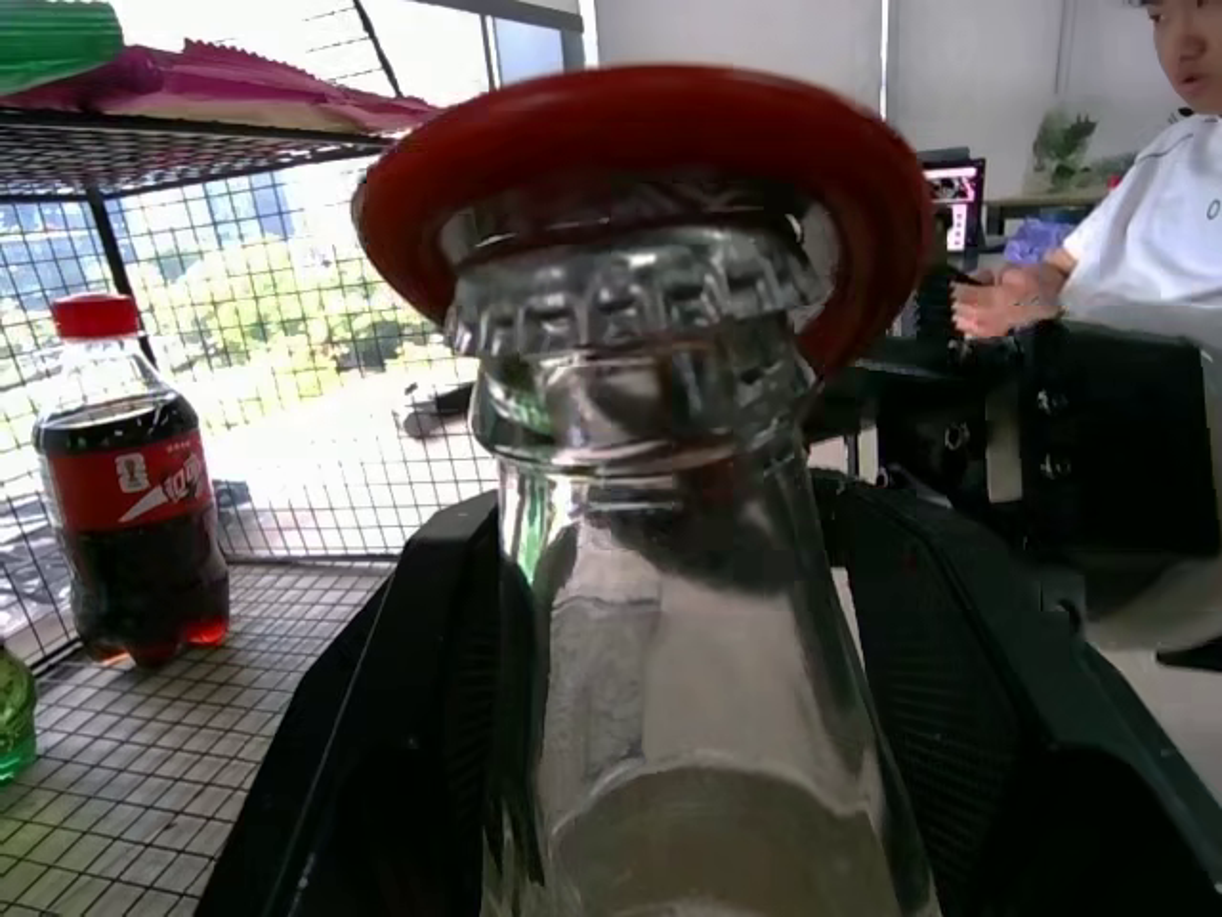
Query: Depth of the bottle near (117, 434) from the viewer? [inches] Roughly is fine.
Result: 12 inches
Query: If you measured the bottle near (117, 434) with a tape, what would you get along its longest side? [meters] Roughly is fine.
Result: 0.15 meters
